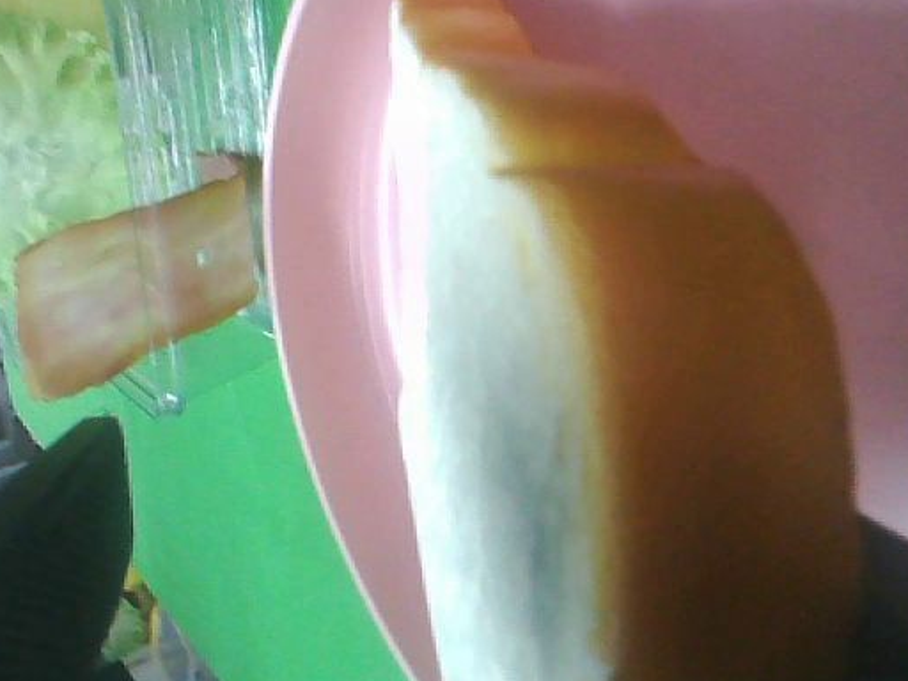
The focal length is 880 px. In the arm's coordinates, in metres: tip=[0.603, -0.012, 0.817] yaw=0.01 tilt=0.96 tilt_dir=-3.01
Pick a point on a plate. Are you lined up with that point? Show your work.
Plate: at (360, 197)
Going straight down, the gripper lands at: (692, 306)
Offset right in the image ≈ -0.088 m
Offset up in the image ≈ -0.009 m, ignoring height (the point only appears above the landing spot because of the viewpoint)
Image right, in the arm's axes = (cos(yaw), sin(yaw)) = (cos(0.01), sin(0.01)) = (1.000, 0.010)
Image up, in the arm's axes = (-sin(yaw), cos(yaw)) = (-0.010, 1.000)
Move = offset right · image right + offset up · image up = -0.088 · (1.000, 0.010) + (-0.009) · (-0.010, 1.000) = (-0.088, -0.010) m
Target = tip + move = (0.603, -0.012) + (-0.088, -0.010) = (0.515, -0.022) m
Distance to move = √((-0.088)² + (-0.010)²) = 0.089 m
Lined up (within 0.02 m)? 0.089 ≥ 0.02, so no
